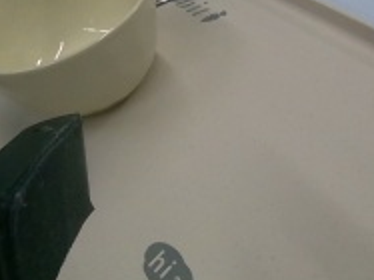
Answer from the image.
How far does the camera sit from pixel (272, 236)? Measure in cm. I'd say 20.3 centimetres.
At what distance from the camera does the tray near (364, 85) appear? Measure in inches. The depth is 9.6 inches.
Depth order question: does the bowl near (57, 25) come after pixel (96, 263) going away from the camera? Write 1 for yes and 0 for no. 1
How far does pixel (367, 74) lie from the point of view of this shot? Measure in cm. Close to 24.7 centimetres.
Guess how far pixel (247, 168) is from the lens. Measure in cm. Roughly 23.2 centimetres.
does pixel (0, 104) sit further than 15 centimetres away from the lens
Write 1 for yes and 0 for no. 1
